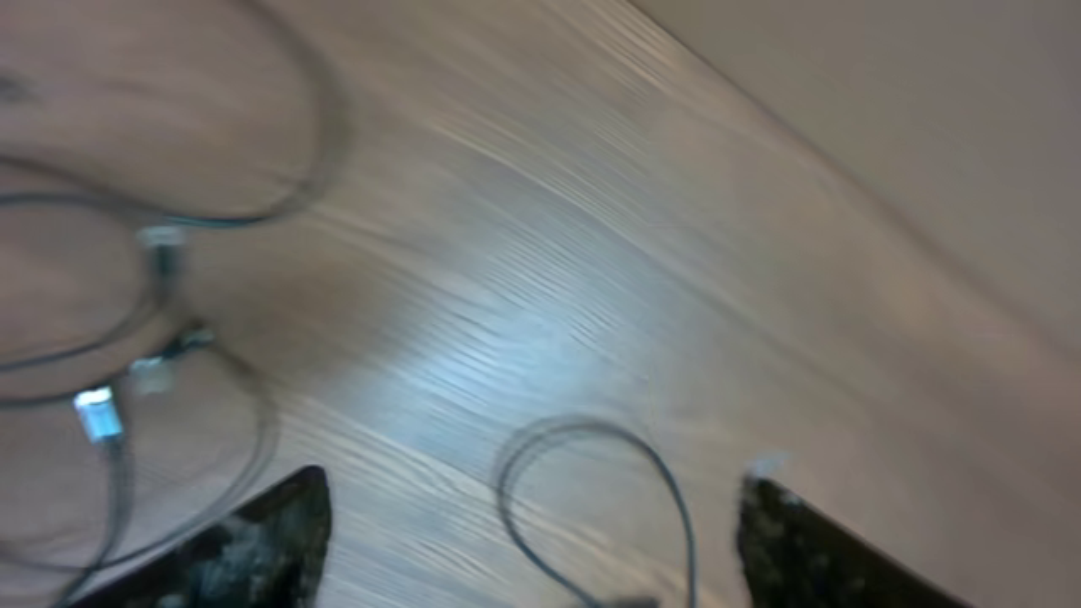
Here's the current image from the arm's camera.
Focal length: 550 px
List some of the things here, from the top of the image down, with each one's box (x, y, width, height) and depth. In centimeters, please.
- black cable: [0, 0, 351, 407], 36.7 cm
- black cable: [0, 343, 279, 230], 35.4 cm
- black cable: [493, 417, 205, 191], 40.8 cm
- black cable: [52, 437, 81, 171], 33.0 cm

